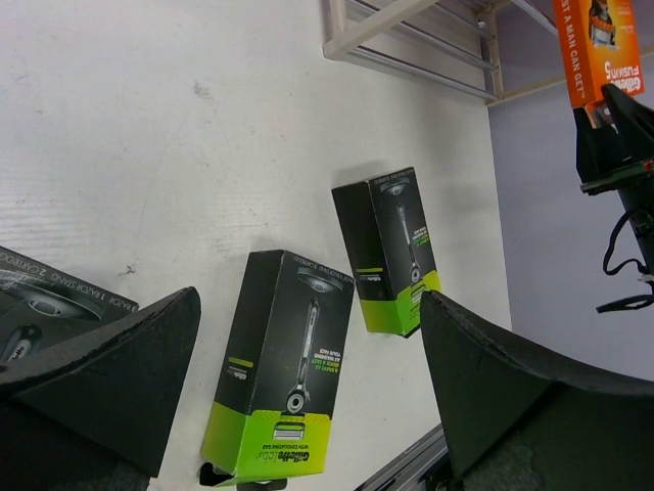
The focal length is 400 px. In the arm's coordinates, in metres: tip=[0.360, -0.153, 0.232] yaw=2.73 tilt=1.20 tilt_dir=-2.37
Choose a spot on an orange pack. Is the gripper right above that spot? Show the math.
Orange pack: at (598, 38)
Where the gripper would land: (123, 301)
Gap right in the image ≈ 0.332 m
Gap up in the image ≈ 0.261 m
Image right, in the arm's axes = (cos(yaw), sin(yaw)) = (cos(2.73), sin(2.73)) = (-0.916, 0.400)
Image up, in the arm's axes = (-sin(yaw), cos(yaw)) = (-0.400, -0.916)
Move = gap right × image right + gap up × image up = 0.332 × (-0.916, 0.400) + 0.261 × (-0.400, -0.916) = (-0.409, -0.106) m
Goal = tip + move = (0.360, -0.153) + (-0.409, -0.106) = (-0.049, -0.259) m
Distance to move = √((-0.409)² + (-0.106)²) = 0.423 m
Lined up (within 0.02 m)? 0.423 ≥ 0.02, so no
